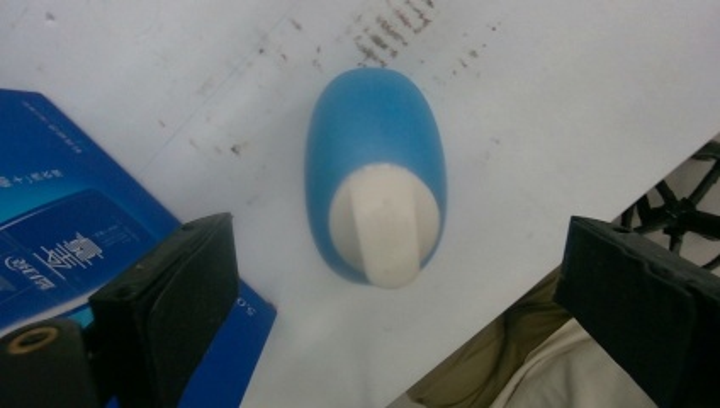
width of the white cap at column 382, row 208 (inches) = 1.2
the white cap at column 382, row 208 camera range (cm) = 10.0
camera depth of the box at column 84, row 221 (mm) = 214
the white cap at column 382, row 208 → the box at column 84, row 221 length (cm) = 20.3
